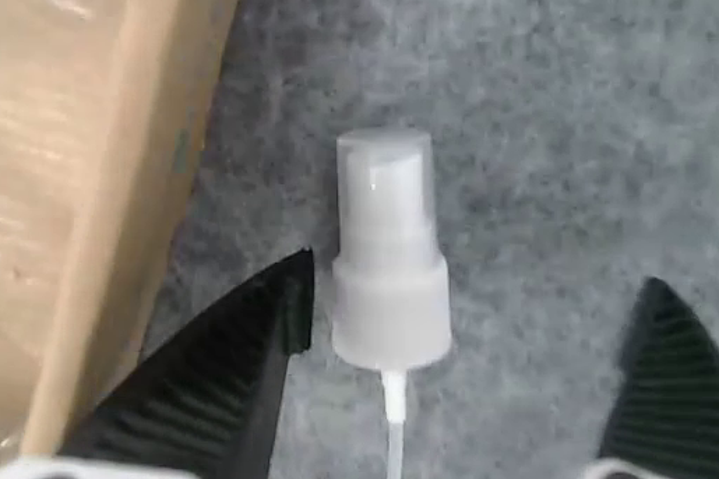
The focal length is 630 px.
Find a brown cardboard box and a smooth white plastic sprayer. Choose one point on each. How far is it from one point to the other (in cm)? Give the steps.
Brown cardboard box: at (62, 123), depth ≈ 12.3 cm
Smooth white plastic sprayer: at (390, 270), depth ≈ 12.0 cm
Difference in the image plane ≈ 7.0 cm
Depth difference = 12.3 - 12.0 = 0.3 cm
Total distance = √(difference in the image plane² + depth difference²) = √(7.0² + 0.3²) = 7.0 cm
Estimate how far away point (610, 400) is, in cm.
14.3
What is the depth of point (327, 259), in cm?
13.5
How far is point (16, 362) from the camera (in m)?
0.133
